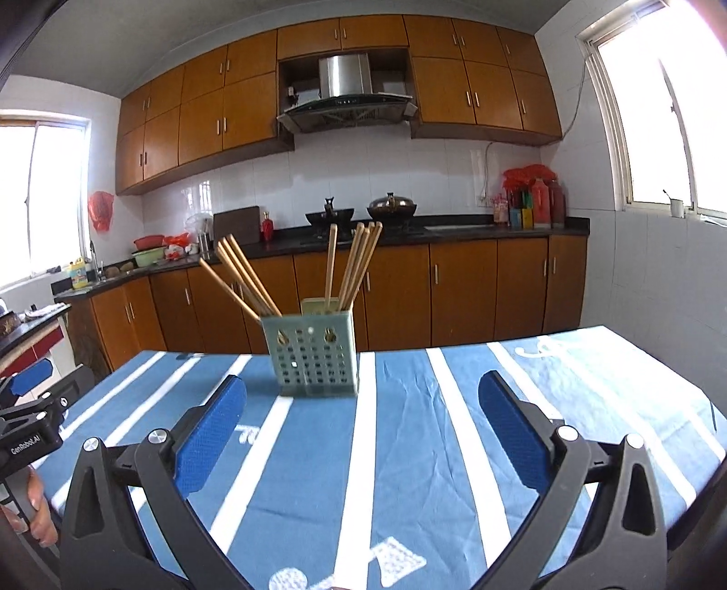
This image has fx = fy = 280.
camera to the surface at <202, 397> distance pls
Close to 0.41 m.

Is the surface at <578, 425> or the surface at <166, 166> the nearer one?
That's the surface at <578, 425>.

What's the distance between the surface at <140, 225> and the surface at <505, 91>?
It's about 3.22 m.

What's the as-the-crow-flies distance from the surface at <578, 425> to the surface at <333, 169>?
Just about 2.04 m.

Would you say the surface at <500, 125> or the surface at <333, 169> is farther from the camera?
The surface at <333, 169> sits farther back.

